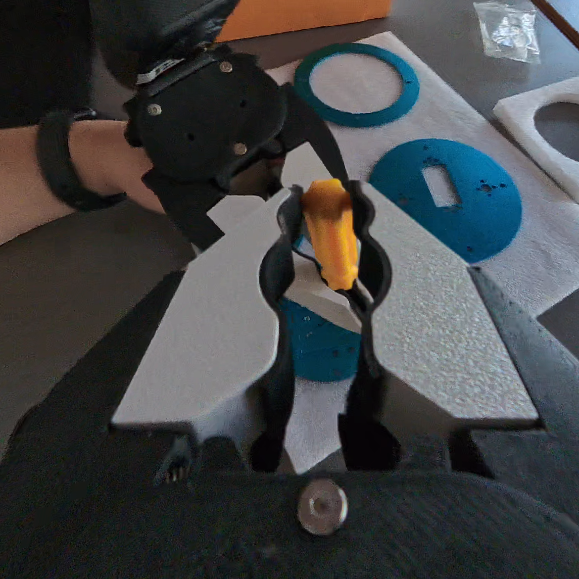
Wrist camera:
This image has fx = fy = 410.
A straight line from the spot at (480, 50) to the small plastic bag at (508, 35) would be 0.031 m long.
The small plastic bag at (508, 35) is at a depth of 0.368 m.
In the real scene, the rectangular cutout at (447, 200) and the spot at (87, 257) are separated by 0.271 m, point to point.
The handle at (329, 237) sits 0.149 m from the camera.
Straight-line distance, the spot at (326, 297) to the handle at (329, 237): 0.053 m.
